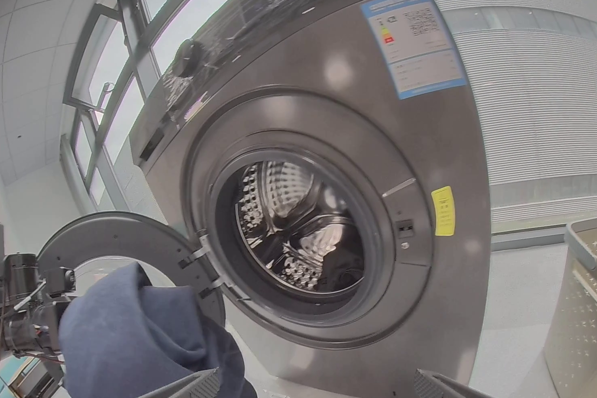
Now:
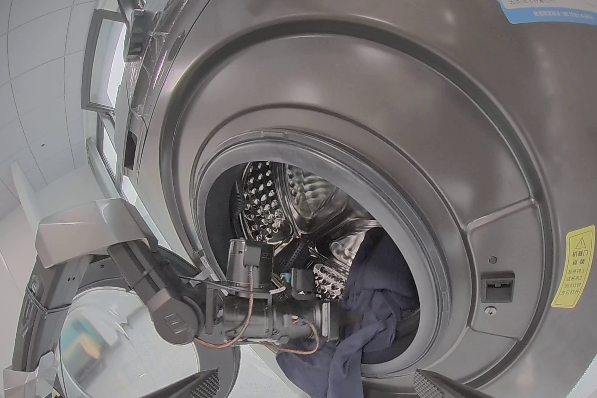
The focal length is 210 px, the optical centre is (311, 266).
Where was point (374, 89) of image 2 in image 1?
[337, 128]
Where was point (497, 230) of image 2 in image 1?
[398, 196]
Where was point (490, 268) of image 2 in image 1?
[399, 218]
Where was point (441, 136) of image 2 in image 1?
[367, 151]
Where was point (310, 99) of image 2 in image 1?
[305, 129]
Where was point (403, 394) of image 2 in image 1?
[361, 340]
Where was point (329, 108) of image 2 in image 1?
[314, 135]
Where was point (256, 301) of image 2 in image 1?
moved
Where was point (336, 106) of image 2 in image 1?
[318, 134]
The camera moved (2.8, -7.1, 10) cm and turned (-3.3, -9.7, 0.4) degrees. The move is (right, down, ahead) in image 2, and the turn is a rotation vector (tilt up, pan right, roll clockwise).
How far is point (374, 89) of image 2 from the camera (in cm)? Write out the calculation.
Match in image 1: (337, 128)
Lens distortion: too large to triangulate
Estimated depth ≈ 8.4 cm
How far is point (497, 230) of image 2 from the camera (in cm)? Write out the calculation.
Match in image 1: (398, 196)
Lens distortion: too large to triangulate
Estimated depth ≈ 9.1 cm
